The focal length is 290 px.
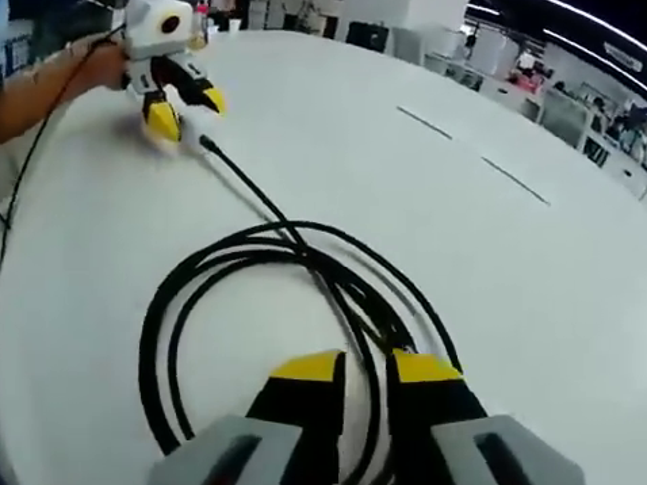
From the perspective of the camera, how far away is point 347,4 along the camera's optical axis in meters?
2.543

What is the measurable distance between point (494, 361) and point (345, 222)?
0.142 metres

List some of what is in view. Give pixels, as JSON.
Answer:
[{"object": "coiled Type-C cable", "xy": [261, 254]}]

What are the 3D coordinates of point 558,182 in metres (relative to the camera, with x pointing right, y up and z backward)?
(0.392, 0.099, -0.354)

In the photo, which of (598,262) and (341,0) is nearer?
(598,262)

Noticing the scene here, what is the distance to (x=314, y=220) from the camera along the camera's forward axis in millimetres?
212

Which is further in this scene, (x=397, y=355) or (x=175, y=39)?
(x=175, y=39)

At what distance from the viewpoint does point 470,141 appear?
39.3cm

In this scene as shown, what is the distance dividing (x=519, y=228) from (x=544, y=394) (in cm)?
17.7

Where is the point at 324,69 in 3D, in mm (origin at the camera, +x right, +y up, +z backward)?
(-11, 428, -621)

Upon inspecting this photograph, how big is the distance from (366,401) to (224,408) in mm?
68

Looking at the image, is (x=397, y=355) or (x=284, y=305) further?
(x=284, y=305)

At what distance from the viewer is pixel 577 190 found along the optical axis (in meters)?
0.354

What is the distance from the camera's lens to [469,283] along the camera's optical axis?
0.596 feet

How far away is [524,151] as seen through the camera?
1.402 ft

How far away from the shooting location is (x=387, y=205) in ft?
0.777

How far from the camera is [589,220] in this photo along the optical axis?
28.2cm

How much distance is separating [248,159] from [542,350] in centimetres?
29.5
